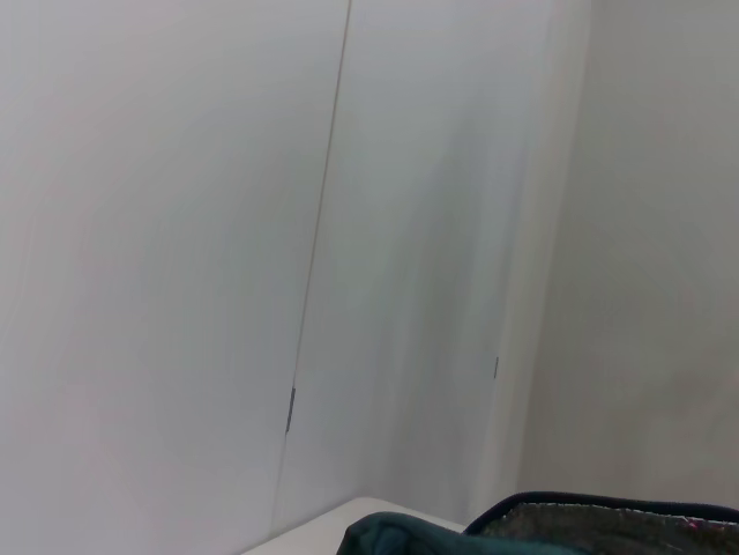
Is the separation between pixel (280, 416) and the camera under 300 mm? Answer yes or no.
no
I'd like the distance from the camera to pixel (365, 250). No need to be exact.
779 mm
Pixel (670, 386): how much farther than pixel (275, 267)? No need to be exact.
991 mm
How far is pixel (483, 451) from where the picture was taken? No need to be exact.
1385 mm
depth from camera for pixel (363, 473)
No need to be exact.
872 mm
